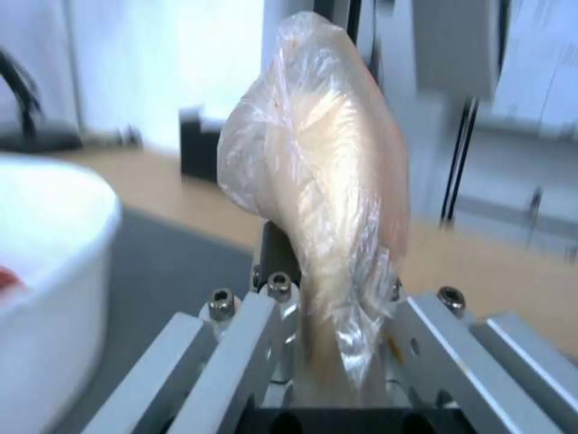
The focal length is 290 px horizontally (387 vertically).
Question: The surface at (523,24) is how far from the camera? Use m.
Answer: 2.044 meters.

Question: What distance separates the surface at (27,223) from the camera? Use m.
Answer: 0.274 meters.

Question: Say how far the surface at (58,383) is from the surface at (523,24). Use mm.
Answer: 2779 millimeters.

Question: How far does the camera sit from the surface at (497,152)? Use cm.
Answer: 240.9 centimeters.

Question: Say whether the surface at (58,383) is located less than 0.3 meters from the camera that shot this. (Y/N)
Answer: Y.

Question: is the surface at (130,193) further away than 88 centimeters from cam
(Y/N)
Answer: N.

